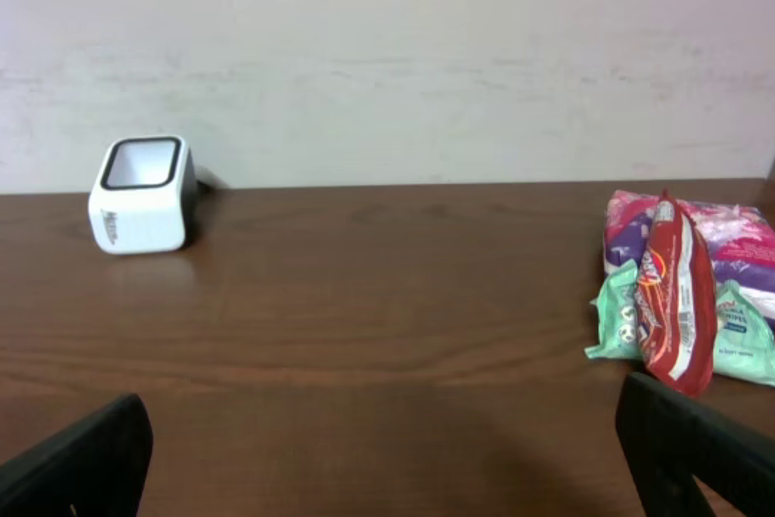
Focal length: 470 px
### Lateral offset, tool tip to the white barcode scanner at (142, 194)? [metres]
0.221 to the left

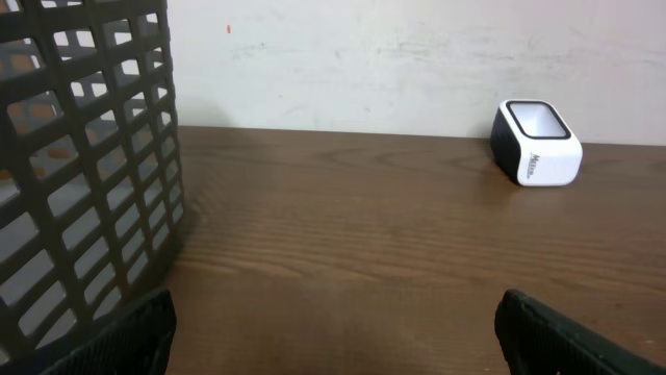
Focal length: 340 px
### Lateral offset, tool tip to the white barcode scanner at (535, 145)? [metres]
0.262 to the right

